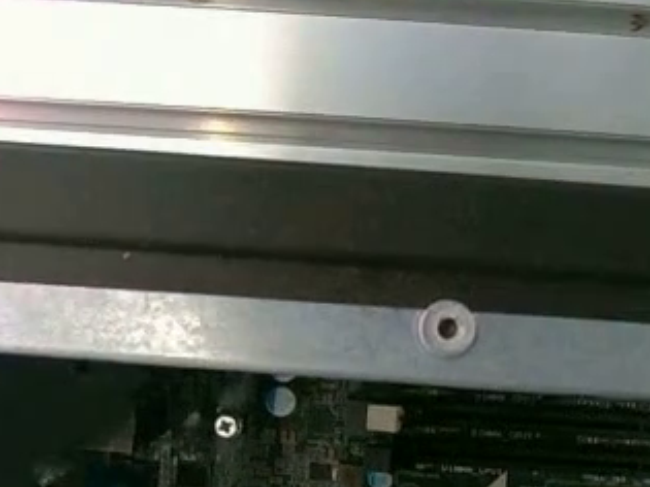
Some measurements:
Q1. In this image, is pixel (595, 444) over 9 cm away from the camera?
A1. yep

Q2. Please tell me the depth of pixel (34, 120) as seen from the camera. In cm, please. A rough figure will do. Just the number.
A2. 25

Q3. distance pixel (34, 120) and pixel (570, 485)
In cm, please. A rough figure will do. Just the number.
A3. 19

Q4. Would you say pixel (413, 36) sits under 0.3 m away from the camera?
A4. yep

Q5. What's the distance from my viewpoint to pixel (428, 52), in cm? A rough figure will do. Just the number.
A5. 24

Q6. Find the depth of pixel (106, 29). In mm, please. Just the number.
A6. 253

